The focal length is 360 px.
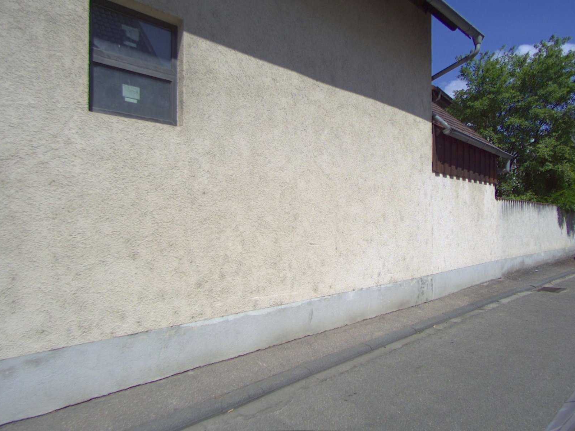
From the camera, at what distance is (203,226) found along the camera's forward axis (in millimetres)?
3593

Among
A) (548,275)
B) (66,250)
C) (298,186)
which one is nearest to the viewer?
(66,250)

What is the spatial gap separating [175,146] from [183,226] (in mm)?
739

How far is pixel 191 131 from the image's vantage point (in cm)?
351

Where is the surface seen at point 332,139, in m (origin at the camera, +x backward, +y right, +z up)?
(-4.71, 0.60, 0.98)

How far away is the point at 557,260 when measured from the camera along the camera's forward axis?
446 inches

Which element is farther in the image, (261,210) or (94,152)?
(261,210)

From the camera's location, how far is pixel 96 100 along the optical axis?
3.11m

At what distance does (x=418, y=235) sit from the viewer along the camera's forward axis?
5989 millimetres

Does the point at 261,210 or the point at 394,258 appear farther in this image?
the point at 394,258

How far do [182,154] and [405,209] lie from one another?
378 centimetres

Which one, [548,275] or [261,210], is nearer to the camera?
[261,210]

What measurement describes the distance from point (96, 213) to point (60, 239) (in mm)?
318

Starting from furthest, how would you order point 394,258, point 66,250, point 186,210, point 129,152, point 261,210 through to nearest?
point 394,258 → point 261,210 → point 186,210 → point 129,152 → point 66,250

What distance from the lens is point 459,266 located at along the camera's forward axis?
23.2ft

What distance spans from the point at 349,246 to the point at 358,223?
360mm

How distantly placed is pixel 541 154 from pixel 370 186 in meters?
10.5

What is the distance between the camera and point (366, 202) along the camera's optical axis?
204 inches

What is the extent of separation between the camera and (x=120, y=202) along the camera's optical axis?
3.12m

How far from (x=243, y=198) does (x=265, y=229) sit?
43 centimetres

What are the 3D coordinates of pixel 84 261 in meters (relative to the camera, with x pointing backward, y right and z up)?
(-2.92, -1.62, -0.35)

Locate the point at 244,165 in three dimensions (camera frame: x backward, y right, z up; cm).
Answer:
(-387, -46, 52)

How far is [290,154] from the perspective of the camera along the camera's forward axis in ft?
14.1
